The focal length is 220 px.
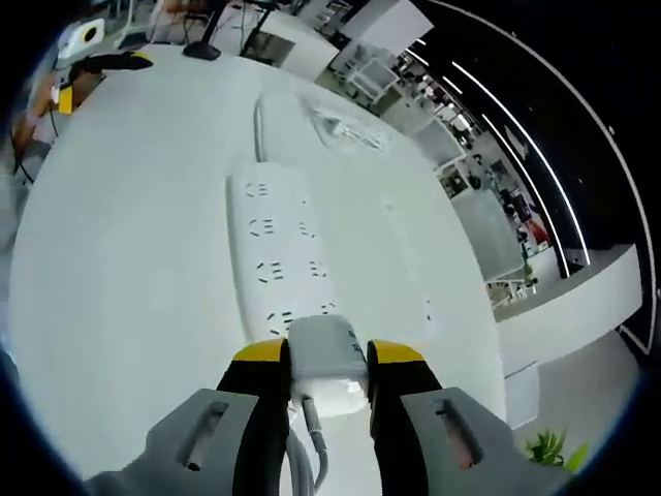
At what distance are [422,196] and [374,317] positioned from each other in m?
0.471

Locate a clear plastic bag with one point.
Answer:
(345, 126)

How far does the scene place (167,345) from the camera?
5.12 inches

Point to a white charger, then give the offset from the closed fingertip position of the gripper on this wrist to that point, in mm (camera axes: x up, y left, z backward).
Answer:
[328, 357], offset (6, 12, 38)

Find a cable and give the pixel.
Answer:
(318, 442)

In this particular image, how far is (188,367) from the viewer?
0.133 metres

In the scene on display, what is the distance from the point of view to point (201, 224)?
7.62 inches

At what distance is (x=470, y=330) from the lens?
47.1 centimetres

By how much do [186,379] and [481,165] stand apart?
5094 mm

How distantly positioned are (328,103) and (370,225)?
41.0 cm

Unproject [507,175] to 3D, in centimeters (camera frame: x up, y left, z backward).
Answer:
(144.6, -358.0, -313.5)

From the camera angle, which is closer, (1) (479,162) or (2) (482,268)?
(2) (482,268)

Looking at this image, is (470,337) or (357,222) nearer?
(357,222)

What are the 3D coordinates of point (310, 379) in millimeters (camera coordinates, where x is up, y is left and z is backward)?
(-55, 8, -79)

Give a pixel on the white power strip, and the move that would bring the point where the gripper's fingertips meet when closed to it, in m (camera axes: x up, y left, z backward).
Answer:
(277,250), offset (0.052, 0.060, -0.072)

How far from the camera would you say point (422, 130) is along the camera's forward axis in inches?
60.48

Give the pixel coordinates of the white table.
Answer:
(124, 269)

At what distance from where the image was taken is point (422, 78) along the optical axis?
11.671ft

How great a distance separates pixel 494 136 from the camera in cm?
319.2

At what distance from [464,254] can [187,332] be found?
78.5 cm

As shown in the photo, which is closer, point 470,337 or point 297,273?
point 297,273

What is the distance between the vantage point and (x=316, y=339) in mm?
102
